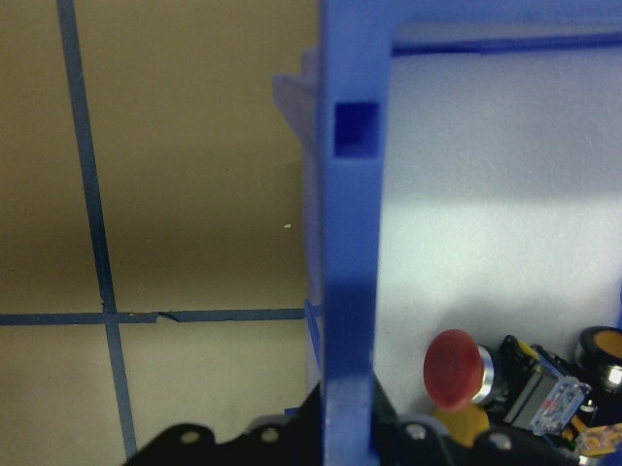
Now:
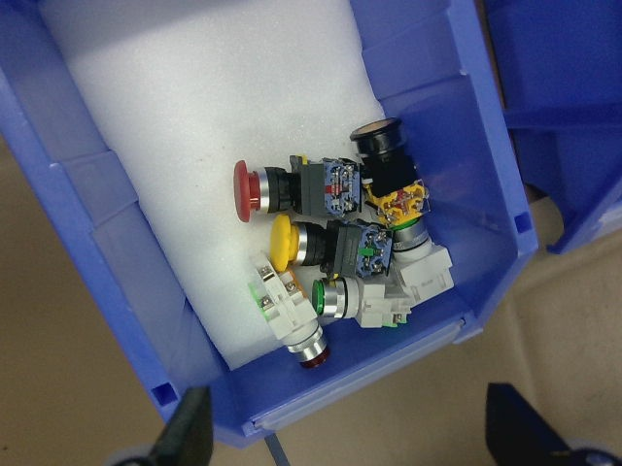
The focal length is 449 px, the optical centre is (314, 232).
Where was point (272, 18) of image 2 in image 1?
out of view
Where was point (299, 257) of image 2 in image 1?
out of view
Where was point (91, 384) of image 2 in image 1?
out of view
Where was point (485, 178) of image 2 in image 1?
out of view
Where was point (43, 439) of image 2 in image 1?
out of view
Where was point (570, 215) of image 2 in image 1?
out of view
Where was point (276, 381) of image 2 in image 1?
out of view
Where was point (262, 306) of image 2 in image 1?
out of view
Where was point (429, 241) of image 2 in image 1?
out of view
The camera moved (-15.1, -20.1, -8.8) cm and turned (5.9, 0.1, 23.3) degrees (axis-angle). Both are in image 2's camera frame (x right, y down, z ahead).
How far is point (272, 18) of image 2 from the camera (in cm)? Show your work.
In image 1: out of view, so can't triangulate
Estimated depth: about 28.3 cm
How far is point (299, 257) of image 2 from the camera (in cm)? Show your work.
In image 1: out of view, so can't triangulate
Estimated depth: about 28.1 cm
